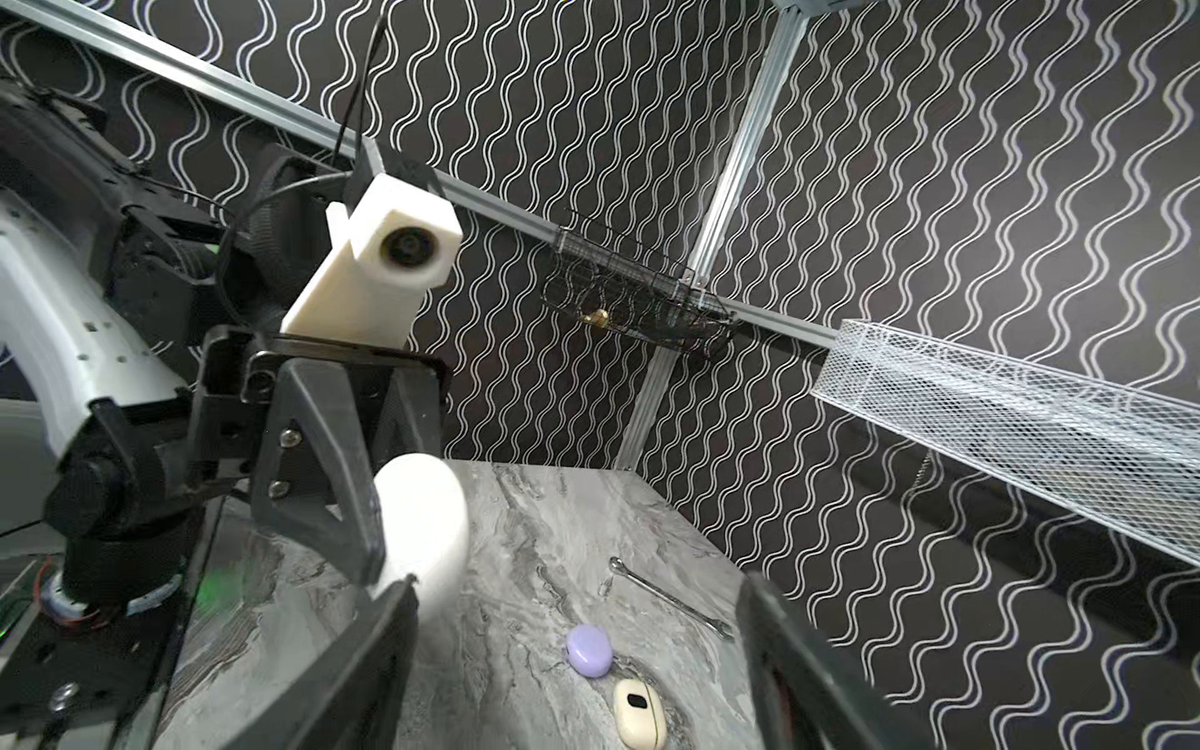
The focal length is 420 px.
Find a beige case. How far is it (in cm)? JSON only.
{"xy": [639, 722], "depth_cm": 36.0}
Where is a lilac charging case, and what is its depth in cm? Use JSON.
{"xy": [589, 649], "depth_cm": 41.7}
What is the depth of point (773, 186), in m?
0.833
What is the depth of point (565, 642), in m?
0.438
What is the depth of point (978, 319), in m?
0.561
